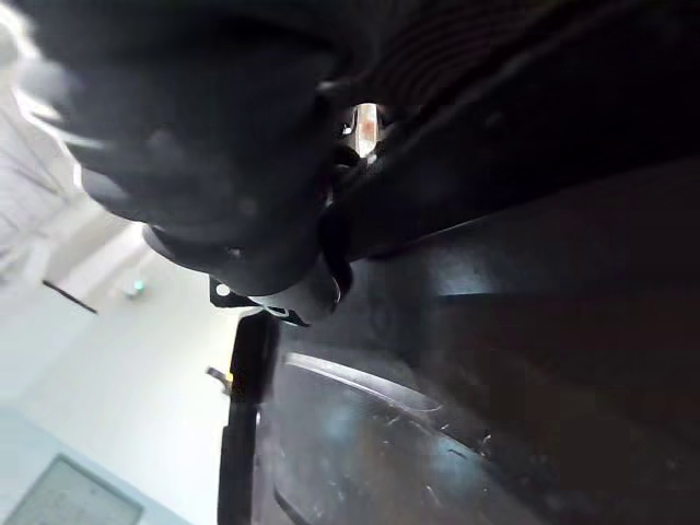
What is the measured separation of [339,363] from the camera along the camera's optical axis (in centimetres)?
16.2

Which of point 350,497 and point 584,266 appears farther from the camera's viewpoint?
point 350,497

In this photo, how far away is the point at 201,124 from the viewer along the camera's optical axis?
0.044 m

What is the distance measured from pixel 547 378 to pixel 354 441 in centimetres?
9.3

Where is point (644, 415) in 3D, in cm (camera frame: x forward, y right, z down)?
(6.4, 6.0, 2.8)

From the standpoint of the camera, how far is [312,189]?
0.063m

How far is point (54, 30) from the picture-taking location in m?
0.034

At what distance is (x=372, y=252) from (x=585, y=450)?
6.9cm

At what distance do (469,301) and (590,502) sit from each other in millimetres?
53

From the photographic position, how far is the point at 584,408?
0.242 ft

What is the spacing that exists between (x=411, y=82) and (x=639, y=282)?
0.196 ft

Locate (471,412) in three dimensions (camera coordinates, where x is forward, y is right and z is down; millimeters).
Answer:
(97, 38, 41)

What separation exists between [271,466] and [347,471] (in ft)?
0.375

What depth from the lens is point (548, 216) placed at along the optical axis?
0.263 ft

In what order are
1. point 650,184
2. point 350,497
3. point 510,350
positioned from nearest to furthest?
point 650,184 < point 510,350 < point 350,497

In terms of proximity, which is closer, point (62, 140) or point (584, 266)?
point (62, 140)

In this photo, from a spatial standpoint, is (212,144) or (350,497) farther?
(350,497)

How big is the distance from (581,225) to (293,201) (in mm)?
64

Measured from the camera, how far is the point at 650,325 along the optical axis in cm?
6.4

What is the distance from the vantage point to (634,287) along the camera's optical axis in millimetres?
67

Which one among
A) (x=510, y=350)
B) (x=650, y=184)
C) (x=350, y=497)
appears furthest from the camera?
(x=350, y=497)

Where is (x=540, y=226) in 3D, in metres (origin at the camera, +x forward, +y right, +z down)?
(0.082, 0.049, -0.011)

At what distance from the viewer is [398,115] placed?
80 mm
